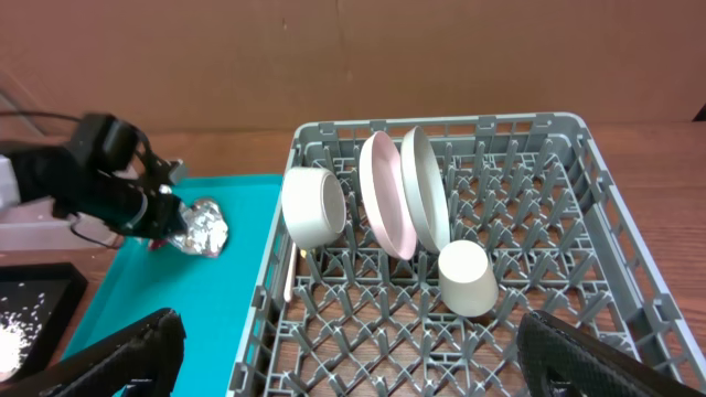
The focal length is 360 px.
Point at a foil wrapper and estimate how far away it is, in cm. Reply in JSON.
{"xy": [202, 242], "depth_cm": 61.4}
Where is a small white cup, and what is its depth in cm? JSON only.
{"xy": [312, 192], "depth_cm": 45.1}
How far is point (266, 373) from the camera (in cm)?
46.7
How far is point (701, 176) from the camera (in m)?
0.60
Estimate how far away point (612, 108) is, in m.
0.67
